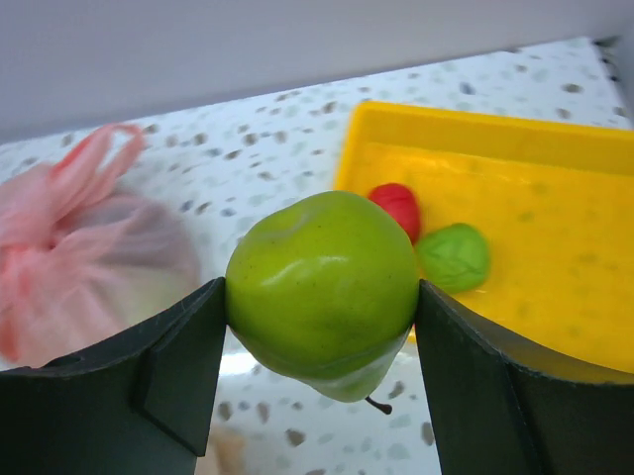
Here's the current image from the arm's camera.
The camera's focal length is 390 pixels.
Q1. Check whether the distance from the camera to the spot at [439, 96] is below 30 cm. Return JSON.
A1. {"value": false}

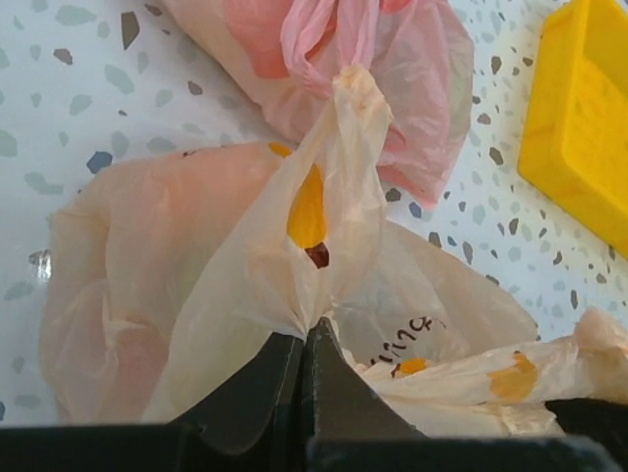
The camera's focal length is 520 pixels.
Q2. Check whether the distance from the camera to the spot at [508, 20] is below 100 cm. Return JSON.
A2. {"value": true}

